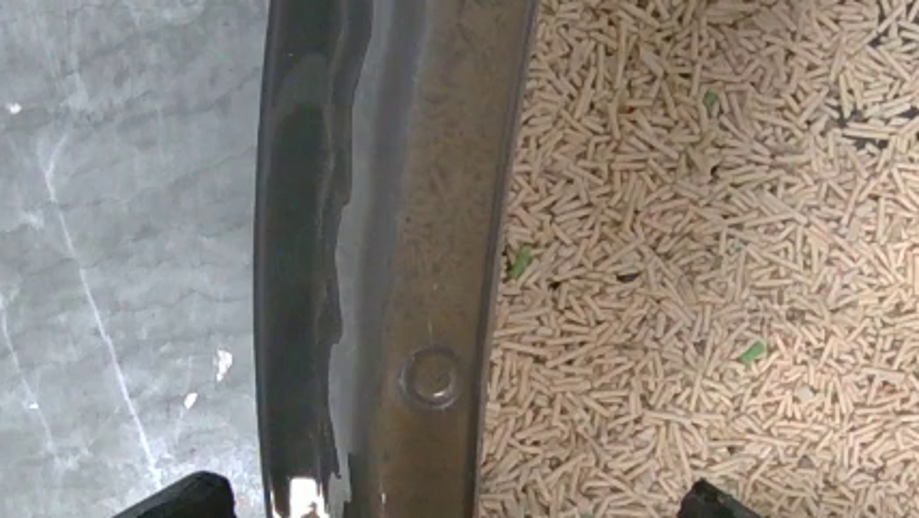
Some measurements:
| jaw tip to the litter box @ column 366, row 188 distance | 6.2 centimeters |
